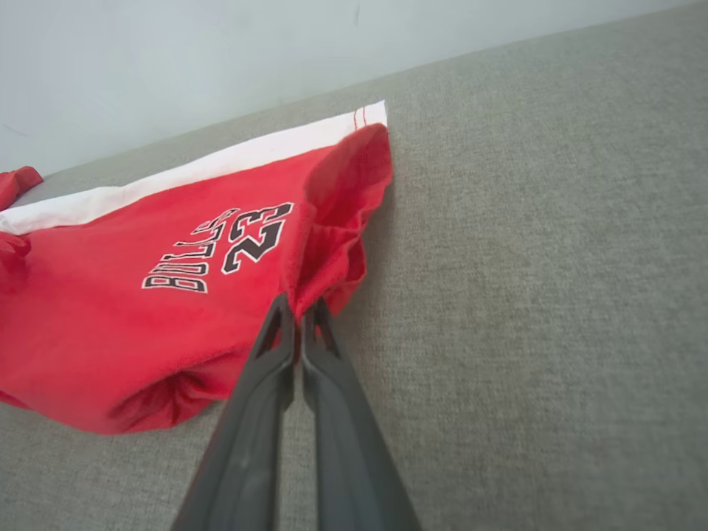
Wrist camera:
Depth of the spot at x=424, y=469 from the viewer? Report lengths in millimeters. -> 117 mm.
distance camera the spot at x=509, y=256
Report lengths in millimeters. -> 150 mm.
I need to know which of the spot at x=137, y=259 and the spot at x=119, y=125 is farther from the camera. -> The spot at x=119, y=125.
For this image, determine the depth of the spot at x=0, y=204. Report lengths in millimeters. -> 339 mm.
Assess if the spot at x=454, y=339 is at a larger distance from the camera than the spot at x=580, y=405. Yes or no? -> Yes.
